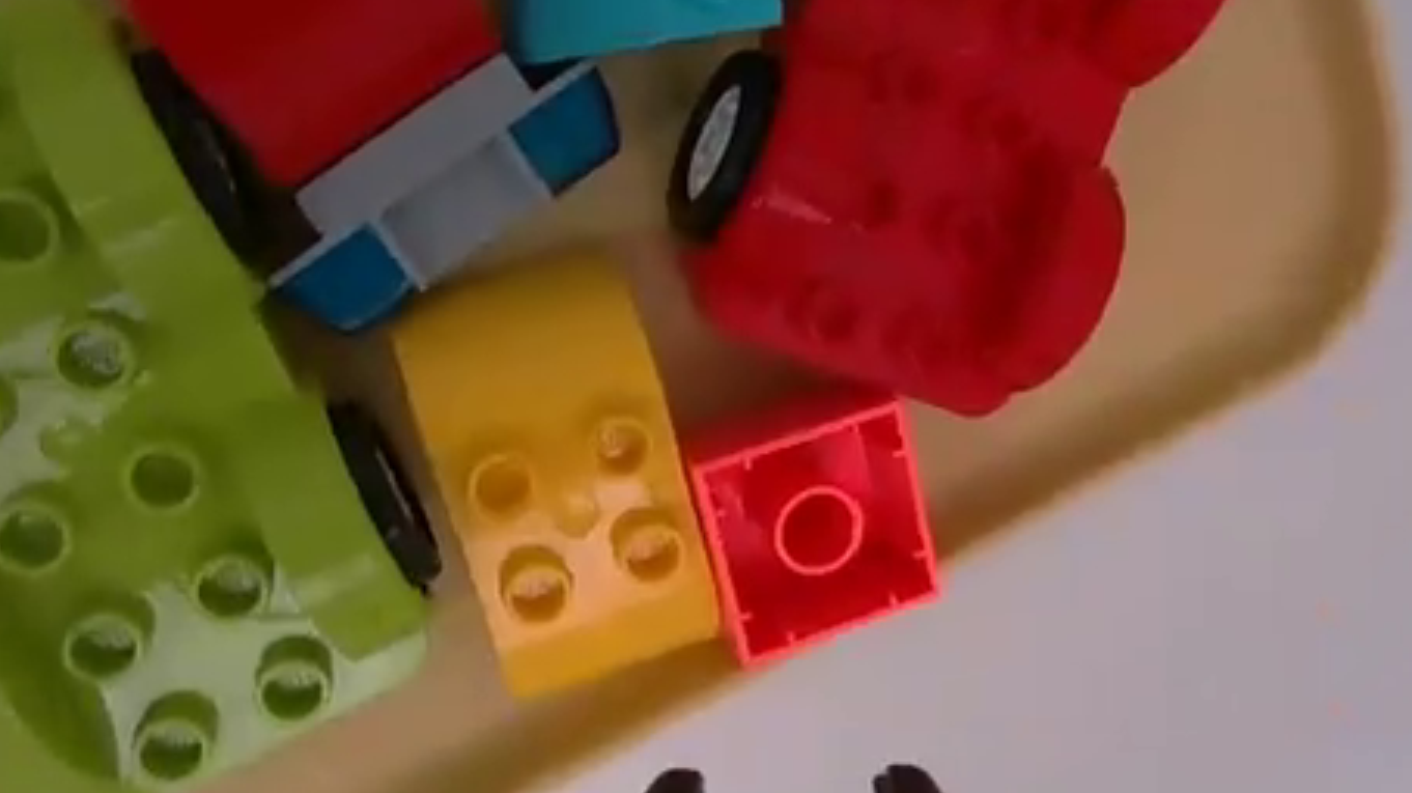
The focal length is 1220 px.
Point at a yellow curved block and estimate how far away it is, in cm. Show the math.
Pixel: (530, 377)
Edges: (496, 278), (625, 664)
Size in pixels = √((625 − 496)² + (664 − 278)²) = 407 px
Physical size ≈ 5.8 cm
Depth = focal length × physical size ÷ size in pixels = 1220 × 5.8 ÷ 407 = 17.4 cm
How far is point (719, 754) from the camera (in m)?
0.205
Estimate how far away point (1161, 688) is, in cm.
23.1
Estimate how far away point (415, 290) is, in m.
0.161
